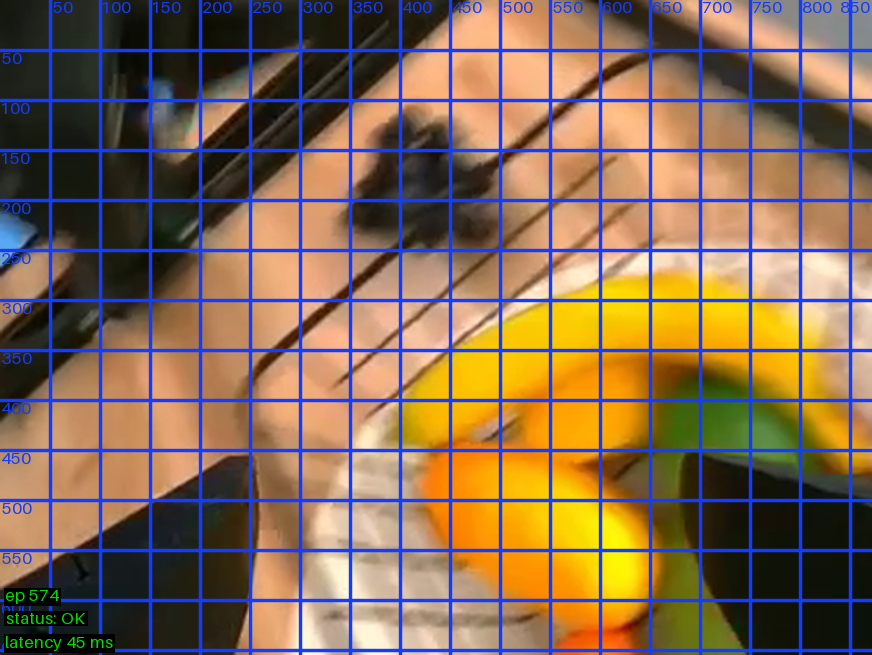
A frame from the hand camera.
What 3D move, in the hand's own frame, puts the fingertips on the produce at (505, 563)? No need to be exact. right: 3 cm, then down: 13 cm, then forward: 16 cm
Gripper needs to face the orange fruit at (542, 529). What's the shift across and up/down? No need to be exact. right: 4 cm, then down: 11 cm
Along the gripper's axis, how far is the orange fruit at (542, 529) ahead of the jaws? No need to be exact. 16 cm
